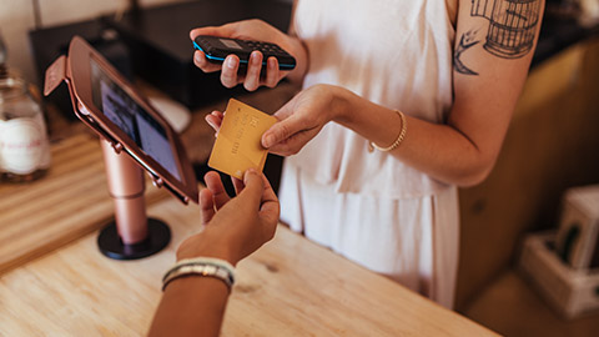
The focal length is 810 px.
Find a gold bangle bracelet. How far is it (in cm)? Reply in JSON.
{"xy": [397, 140], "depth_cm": 98.5}
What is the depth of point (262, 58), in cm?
92.1
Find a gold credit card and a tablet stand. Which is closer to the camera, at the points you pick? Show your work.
Gold credit card: at (240, 140), depth ≈ 87.0 cm
Tablet stand: at (129, 211), depth ≈ 102.4 cm
Comparison: 87.0 < 102.4
Closer: gold credit card
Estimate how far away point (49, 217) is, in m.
1.072
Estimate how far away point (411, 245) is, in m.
1.137
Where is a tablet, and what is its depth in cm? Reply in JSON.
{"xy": [122, 117], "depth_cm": 95.8}
